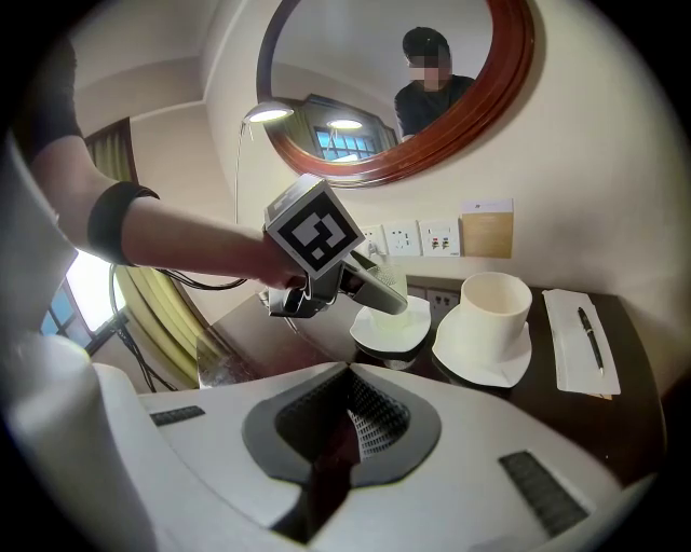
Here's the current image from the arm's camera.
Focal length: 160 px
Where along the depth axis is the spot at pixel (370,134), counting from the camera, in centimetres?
28.8
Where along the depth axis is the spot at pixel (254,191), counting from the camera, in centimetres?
75.4
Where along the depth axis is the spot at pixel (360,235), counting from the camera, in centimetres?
14.5
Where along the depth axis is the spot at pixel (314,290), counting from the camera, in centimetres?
16.2
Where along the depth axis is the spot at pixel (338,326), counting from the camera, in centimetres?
34.0
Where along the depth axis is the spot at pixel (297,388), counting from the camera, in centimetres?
7.2
